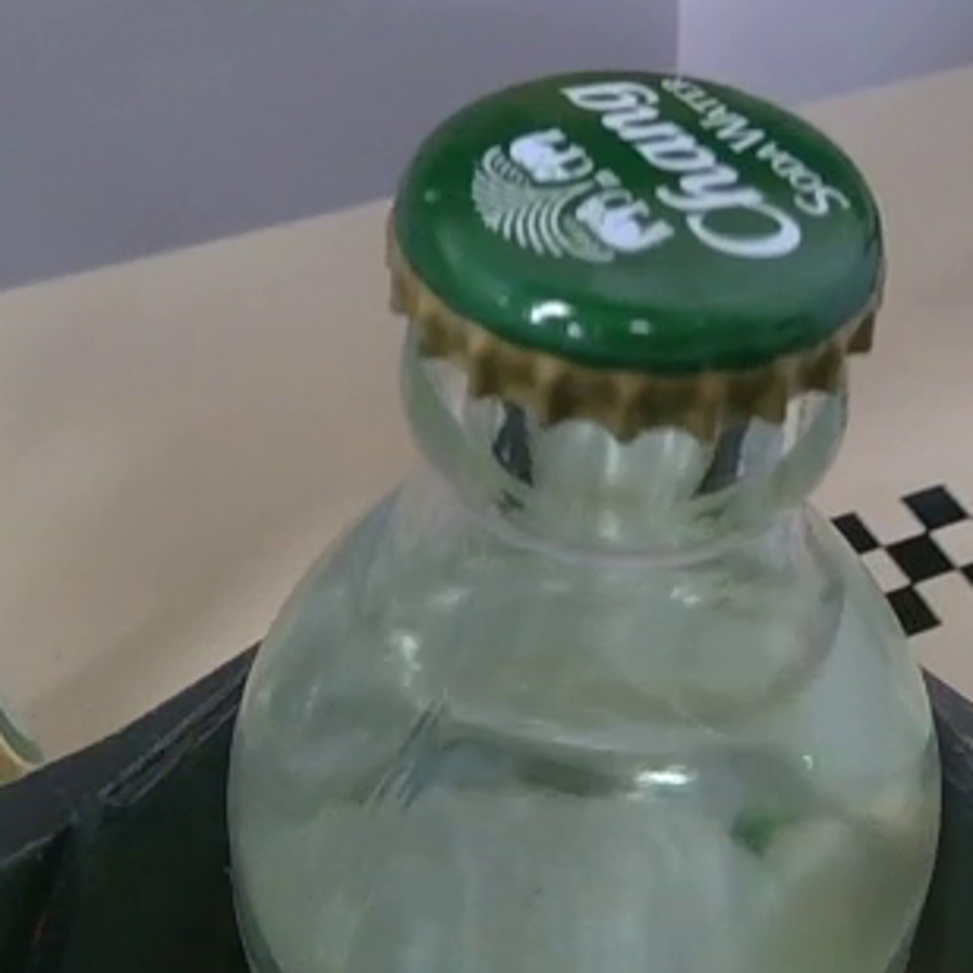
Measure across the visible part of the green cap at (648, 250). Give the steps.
Actual span ≈ 3.2 cm
Edges: (392, 250), (880, 250)
Span in pixels = 880 - 392 = 488 px
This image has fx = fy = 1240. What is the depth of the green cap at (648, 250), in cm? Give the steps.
Depth = focal length * actual span / span in pixels = 1240 * 3.2 / 488 = 8.1 cm
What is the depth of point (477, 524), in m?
0.091
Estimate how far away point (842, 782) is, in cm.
10.2
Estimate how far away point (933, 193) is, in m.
0.371
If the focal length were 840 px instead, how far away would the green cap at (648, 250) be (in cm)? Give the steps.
Depth = focal length * actual span / span in pixels = 840 * 3.2 / 488 = 5.5 cm
